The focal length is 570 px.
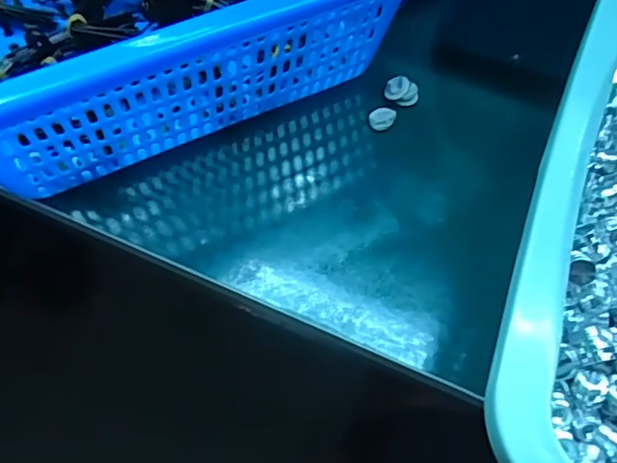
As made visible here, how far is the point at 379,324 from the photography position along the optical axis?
355 mm

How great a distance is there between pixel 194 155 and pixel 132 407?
29.82 inches

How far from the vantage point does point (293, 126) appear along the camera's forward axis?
42.8 cm

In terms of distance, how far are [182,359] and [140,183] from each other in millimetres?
710

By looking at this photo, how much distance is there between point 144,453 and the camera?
3.319ft

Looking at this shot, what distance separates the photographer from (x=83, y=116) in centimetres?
32.0

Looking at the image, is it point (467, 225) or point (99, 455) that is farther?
point (99, 455)

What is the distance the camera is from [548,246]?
249 millimetres

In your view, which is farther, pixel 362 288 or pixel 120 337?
pixel 120 337

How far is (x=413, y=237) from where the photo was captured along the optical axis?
15.15 inches

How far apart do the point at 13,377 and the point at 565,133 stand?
1022 mm

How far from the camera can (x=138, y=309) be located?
1.042m

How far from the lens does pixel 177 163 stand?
1.345 feet

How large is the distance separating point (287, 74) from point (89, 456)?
881mm

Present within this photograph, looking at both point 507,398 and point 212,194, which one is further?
point 212,194

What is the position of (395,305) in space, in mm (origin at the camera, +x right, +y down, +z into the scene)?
(55, 47, 360)

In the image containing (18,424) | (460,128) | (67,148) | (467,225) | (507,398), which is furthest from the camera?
(18,424)

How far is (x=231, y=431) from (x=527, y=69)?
82.7cm

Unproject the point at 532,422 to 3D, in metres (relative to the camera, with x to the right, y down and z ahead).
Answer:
(0.084, 0.072, 0.213)

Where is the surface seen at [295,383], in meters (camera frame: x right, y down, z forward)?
(-0.023, 0.275, 1.025)

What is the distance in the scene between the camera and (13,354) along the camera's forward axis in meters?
1.007

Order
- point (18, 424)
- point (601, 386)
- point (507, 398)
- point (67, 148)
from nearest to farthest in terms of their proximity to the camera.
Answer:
1. point (507, 398)
2. point (601, 386)
3. point (67, 148)
4. point (18, 424)

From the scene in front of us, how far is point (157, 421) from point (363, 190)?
31.06 inches
